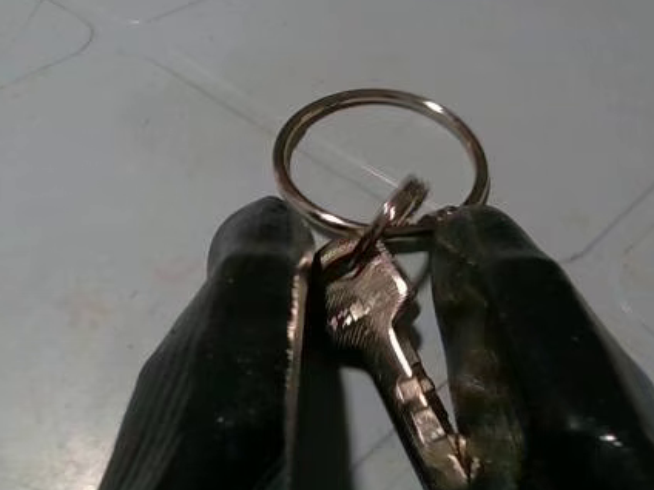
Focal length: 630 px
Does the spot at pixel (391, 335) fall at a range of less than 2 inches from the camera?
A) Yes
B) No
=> B
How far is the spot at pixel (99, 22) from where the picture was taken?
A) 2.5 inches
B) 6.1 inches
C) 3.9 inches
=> B
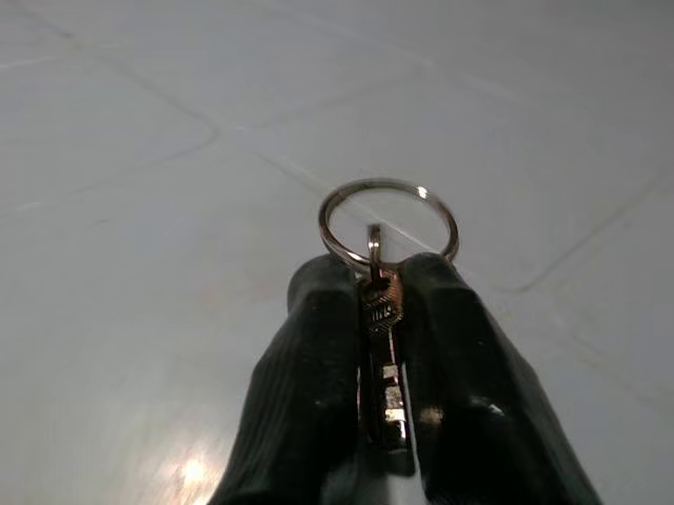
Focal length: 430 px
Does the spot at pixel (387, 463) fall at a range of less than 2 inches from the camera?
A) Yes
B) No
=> B
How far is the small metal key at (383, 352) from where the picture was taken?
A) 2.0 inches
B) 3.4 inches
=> B
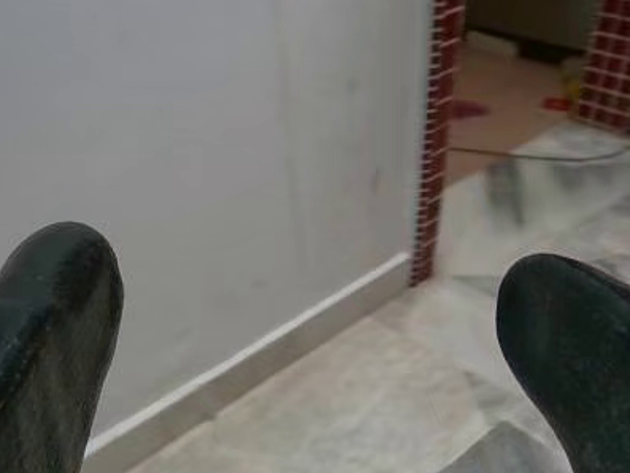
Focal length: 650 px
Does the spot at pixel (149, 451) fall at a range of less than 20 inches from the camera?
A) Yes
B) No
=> B
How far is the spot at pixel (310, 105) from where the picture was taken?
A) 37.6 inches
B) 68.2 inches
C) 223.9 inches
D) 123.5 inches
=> A
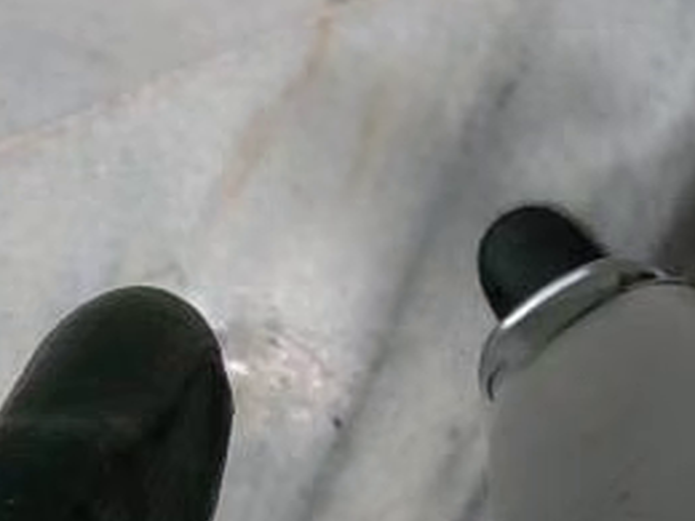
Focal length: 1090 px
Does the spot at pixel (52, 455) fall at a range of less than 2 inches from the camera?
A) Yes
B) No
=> B
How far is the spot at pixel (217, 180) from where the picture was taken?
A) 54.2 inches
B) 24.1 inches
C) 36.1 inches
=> B
